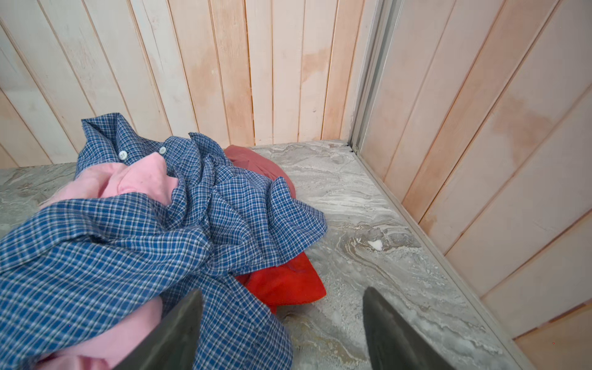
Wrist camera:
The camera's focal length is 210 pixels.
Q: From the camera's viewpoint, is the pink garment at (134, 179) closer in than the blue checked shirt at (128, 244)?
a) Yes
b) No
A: b)
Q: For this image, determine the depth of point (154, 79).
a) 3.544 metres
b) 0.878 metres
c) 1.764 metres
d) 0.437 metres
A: d)
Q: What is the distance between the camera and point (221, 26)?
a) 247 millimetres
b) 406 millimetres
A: b)
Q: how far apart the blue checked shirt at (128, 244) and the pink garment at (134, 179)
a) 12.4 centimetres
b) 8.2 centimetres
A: b)
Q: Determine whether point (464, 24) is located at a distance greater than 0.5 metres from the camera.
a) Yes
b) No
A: b)
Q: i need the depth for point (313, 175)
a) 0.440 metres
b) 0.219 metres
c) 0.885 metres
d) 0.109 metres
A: a)
